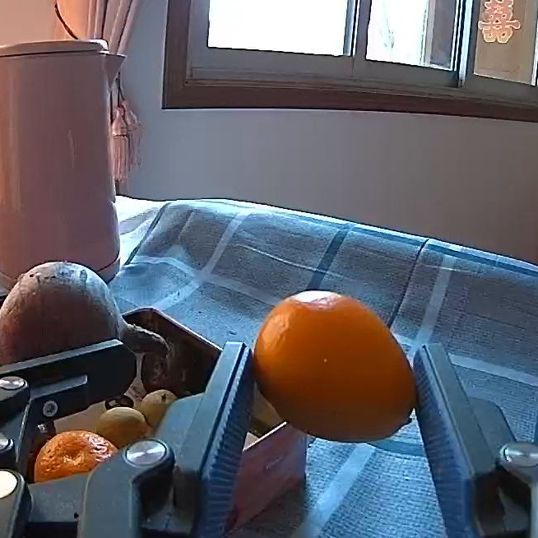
Q: A hand sweeping in sideways from the left side of the frame would come level with which one first, the orange at (335, 366) or the red fruit at (52, 313)?
A: the red fruit
Q: If the image centre were the origin and the x-axis pointed left, would the kettle at (41, 152)'s x value be negative or positive?
A: positive
Q: Would a depth camera at this viewpoint give the red fruit at (52, 313) a greater depth reading than the kettle at (41, 152)?
A: no
Q: If a scanner bar swept this photo starting at its right side, which would it pass over sooner, the red fruit at (52, 313) or the orange at (335, 366)?
A: the orange
Q: Compared with the right side of the image, does the left side show less or more of the kettle at (41, 152)?
A: more
